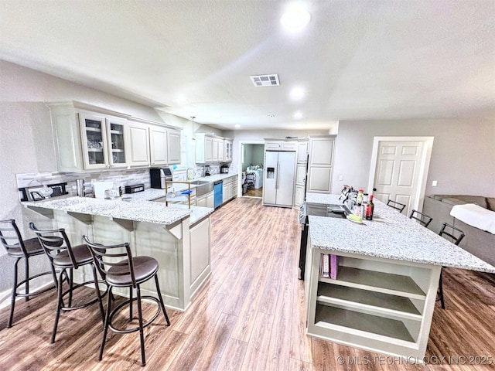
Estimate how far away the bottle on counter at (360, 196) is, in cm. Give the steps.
Endpoints: (360, 189), (359, 204)
True span ≈ 17.6 cm
Span in pixels = √((360 - 359)² + (204 - 189)²) = 15 px
Focal length ≈ 200 px
Depth = focal length · true span / span in pixels = 200 · 17.6 / 15 = 234.7 cm
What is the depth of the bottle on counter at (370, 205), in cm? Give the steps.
Endpoints: (371, 194), (368, 220)
True span ≈ 28.4 cm
Span in pixels = √((371 - 368)² + (220 - 194)²) = 26 px
Depth = focal length · true span / span in pixels = 200 · 28.4 / 26 = 218.5 cm
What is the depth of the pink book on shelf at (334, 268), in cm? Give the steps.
Endpoints: (333, 254), (333, 279)
True span ≈ 21.2 cm
Span in pixels = 279 - 254 = 25 px
Depth = focal length · true span / span in pixels = 200 · 21.2 / 25 = 169.6 cm
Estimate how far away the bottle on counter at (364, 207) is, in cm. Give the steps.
Endpoints: (366, 196), (362, 220)
True span ≈ 27.1 cm
Span in pixels = √((366 - 362)² + (220 - 196)²) = 24 px
Depth = focal length · true span / span in pixels = 200 · 27.1 / 24 = 225.8 cm
